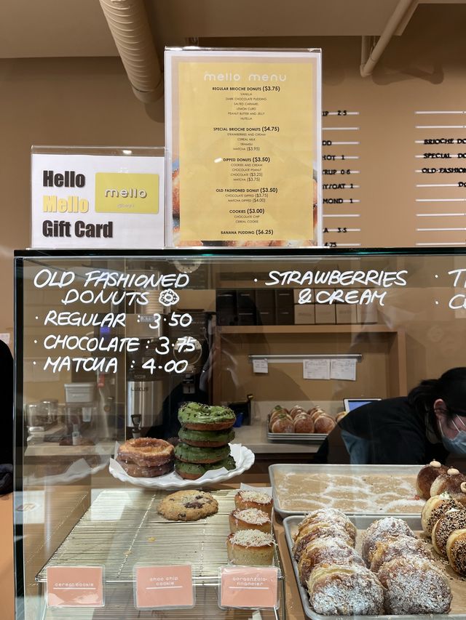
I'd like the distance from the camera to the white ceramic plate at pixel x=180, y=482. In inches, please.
About 46.2 in

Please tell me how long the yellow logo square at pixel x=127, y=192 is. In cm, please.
About 9.8 cm

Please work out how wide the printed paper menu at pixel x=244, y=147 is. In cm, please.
About 23.8 cm

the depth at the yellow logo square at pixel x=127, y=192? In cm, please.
About 111.7 cm

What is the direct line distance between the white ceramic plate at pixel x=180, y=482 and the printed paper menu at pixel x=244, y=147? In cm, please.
About 55.1 cm

